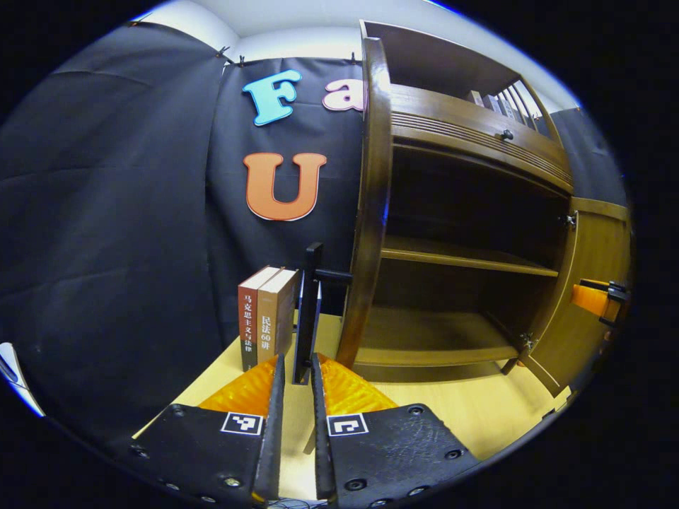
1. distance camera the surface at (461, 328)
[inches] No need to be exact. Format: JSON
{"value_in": 25}
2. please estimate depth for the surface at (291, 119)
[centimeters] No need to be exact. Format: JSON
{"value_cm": 68}
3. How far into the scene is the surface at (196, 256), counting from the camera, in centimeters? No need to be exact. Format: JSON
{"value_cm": 67}
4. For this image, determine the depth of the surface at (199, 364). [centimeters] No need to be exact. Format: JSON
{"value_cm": 70}
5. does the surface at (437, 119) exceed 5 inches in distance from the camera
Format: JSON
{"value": true}
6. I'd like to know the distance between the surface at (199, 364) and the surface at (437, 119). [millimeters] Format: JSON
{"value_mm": 1159}
